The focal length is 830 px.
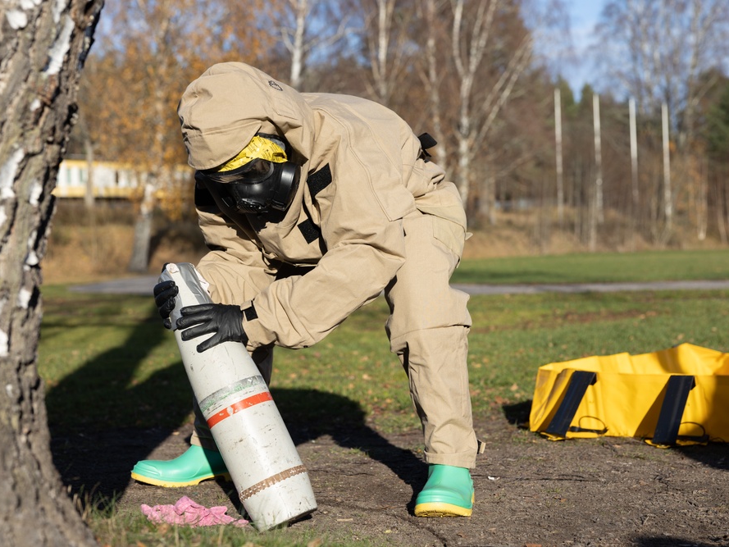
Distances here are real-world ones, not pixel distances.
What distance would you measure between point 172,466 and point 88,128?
122 ft

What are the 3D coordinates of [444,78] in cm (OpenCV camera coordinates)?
(312, -757, 3220)

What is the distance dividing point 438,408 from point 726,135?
2206 inches

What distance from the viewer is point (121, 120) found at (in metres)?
26.3

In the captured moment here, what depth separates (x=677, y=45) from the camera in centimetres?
4422

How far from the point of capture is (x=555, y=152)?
49.1 metres

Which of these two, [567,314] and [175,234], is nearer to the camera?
[567,314]

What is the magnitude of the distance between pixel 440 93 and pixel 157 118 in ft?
38.6

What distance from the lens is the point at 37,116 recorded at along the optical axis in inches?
87.0

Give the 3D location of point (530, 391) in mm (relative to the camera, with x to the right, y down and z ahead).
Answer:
(1260, 894, 6296)

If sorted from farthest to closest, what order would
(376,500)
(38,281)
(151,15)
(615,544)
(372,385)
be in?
(151,15) > (372,385) > (376,500) > (615,544) > (38,281)

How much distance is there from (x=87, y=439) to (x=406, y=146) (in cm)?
282

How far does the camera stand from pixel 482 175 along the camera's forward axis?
3530 centimetres

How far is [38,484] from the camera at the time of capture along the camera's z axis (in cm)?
220

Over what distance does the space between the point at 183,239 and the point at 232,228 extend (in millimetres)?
28959

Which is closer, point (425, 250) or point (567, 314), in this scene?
point (425, 250)

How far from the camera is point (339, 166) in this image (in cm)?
311

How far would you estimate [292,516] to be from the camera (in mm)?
2964

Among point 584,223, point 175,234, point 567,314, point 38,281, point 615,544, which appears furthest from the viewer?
point 584,223

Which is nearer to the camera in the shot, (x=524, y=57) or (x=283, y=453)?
(x=283, y=453)

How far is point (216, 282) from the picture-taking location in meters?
3.70

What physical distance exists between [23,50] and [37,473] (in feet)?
3.70

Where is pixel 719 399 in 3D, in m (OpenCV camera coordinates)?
(1.86, 0.66, 4.38)
